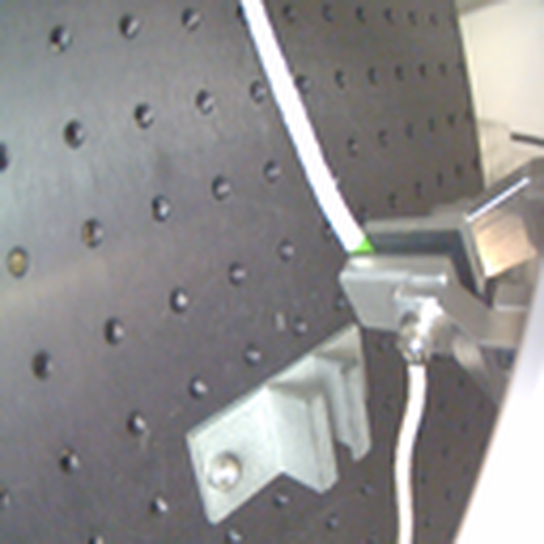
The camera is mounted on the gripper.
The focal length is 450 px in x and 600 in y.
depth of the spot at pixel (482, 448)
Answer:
28.3 centimetres
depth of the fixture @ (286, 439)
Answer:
16.6 centimetres
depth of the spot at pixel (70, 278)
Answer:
12.7 centimetres
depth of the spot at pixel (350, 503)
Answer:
20.3 centimetres
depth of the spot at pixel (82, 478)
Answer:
12.9 centimetres
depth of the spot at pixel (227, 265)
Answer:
16.1 centimetres
